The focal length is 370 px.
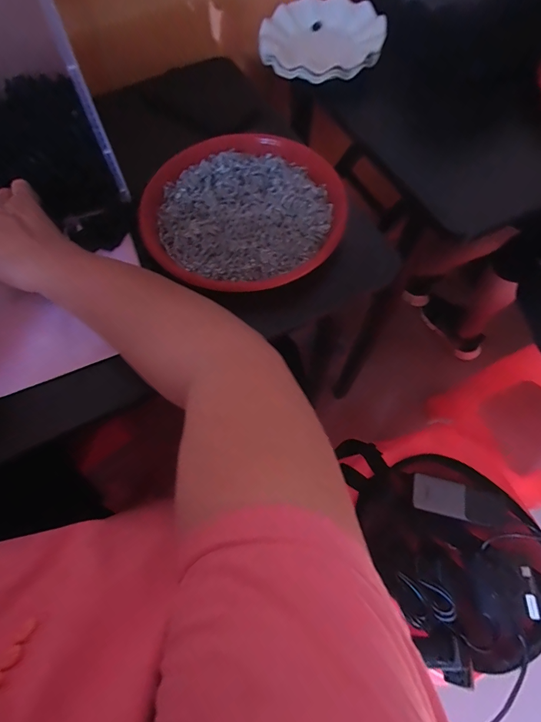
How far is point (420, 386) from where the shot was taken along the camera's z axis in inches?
48.10

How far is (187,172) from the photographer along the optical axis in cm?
46.8

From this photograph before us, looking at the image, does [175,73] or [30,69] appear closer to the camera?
[30,69]

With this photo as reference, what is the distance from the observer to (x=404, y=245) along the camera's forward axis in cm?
66.5

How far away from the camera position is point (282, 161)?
482mm

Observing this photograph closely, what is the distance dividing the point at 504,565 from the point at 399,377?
789 millimetres

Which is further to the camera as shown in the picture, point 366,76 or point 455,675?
point 366,76

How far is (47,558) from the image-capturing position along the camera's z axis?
23.8 centimetres

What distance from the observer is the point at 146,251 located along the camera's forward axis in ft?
1.377

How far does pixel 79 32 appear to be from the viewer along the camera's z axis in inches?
21.33

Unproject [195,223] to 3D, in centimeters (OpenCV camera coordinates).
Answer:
(-9.0, -16.4, 43.9)

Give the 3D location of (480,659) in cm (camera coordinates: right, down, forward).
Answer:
(27.9, 39.9, 50.1)

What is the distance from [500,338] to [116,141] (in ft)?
3.469

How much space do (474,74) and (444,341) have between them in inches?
29.46

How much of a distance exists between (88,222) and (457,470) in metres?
0.640

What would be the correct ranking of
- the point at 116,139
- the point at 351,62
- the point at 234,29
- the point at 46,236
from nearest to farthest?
the point at 46,236 → the point at 351,62 → the point at 116,139 → the point at 234,29

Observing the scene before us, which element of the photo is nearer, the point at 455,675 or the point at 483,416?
the point at 455,675

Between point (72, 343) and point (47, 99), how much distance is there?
0.319 m

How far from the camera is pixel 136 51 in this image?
709 millimetres

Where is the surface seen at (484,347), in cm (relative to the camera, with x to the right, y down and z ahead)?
(62.9, -4.0, 111.3)

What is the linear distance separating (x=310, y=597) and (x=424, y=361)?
3.922 feet

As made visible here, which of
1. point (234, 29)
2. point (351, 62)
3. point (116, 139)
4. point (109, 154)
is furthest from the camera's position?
point (234, 29)

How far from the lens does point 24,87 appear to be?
0.455 m
